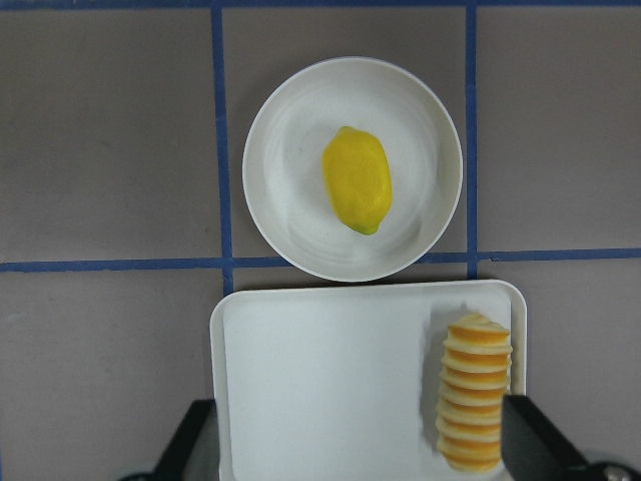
### Tell me how far into the scene the spot at pixel (609, 288) sits, measured from the camera. I need it in mm. Just the number.
461

### So how far is the spot at pixel (161, 374) from the spot at pixel (53, 332), in mm? Just the number.
112

### How long would a straight line from the spot at pixel (295, 138) to the spot at pixel (538, 50) be, in mm? Just the number.
243

### What is the depth value of the spot at pixel (53, 332), in mm? Just the number.
449

### The spot at pixel (538, 50): less than 210 millimeters from camera?
No

